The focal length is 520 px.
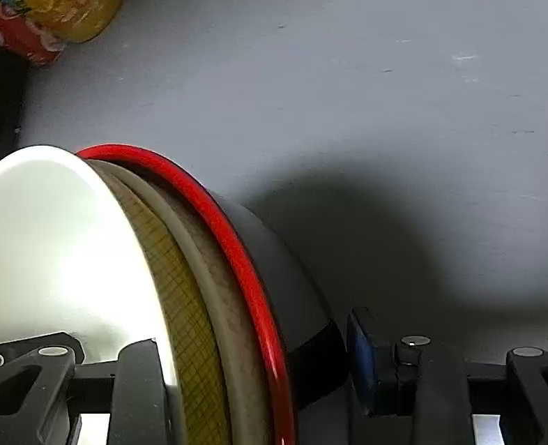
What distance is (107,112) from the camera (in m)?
0.376

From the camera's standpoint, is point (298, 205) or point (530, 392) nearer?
point (530, 392)

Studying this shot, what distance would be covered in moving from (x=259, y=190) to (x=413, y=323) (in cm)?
10.9

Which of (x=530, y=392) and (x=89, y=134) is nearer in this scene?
(x=530, y=392)

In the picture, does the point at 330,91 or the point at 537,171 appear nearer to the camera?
the point at 537,171

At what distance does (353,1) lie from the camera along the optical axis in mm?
266

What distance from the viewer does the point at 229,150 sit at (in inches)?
11.37

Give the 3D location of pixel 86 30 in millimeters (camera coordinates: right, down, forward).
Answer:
(-167, -167, 415)

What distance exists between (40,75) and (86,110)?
0.132 m

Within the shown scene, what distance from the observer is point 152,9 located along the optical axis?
38.3cm

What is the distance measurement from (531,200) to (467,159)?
0.111ft

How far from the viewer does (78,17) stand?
40.0cm

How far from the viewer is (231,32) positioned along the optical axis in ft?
1.043

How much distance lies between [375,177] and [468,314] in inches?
2.98

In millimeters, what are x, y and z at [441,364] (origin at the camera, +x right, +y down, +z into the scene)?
(30, 26, 89)

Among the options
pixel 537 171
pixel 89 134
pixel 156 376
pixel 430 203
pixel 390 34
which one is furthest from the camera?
pixel 89 134

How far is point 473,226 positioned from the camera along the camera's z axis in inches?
7.86

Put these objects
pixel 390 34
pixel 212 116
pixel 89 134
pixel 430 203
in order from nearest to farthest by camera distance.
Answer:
pixel 430 203 < pixel 390 34 < pixel 212 116 < pixel 89 134

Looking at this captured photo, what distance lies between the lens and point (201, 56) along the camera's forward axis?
1.076ft

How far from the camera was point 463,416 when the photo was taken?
70mm

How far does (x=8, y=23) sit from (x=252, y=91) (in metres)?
0.283

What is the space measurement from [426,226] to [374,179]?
0.034 metres

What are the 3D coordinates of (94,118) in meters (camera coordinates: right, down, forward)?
(-0.141, -0.080, 0.385)
